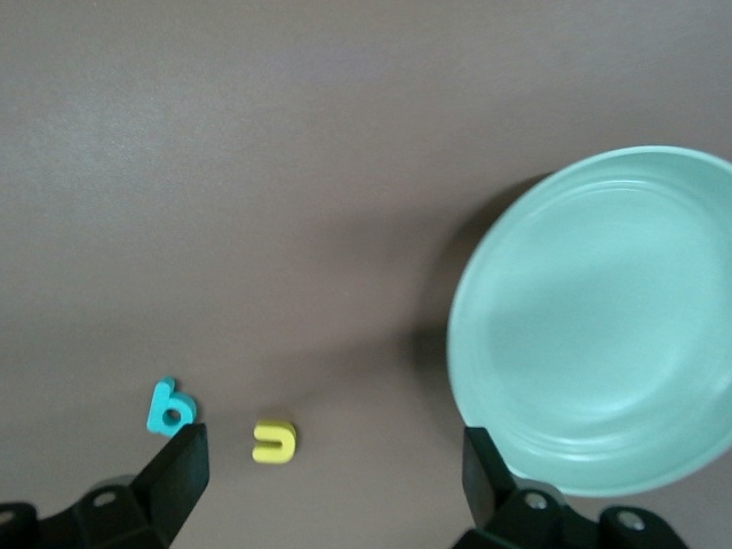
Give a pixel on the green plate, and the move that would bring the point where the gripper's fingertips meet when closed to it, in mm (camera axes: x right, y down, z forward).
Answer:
[595,321], offset (144, -33, 94)

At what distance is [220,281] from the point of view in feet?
0.804

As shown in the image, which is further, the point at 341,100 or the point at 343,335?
the point at 343,335

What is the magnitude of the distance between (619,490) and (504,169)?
0.199 meters

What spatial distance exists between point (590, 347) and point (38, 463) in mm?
337

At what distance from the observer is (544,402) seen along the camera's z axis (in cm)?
26.6

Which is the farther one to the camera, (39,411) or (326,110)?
(39,411)

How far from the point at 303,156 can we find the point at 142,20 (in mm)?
101

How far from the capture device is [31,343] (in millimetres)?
247

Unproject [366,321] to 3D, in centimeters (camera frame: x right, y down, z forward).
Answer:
(-0.1, 2.6, 25.4)

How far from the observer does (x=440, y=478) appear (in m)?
0.280

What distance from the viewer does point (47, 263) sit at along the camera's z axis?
23.8cm

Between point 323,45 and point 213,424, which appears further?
point 213,424

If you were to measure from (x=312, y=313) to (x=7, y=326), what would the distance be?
0.556 feet

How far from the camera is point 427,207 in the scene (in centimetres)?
24.2

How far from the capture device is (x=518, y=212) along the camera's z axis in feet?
0.741

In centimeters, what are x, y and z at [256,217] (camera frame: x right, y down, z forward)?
(-6.0, -3.1, 23.8)

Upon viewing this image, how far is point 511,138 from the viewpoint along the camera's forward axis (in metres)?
0.237
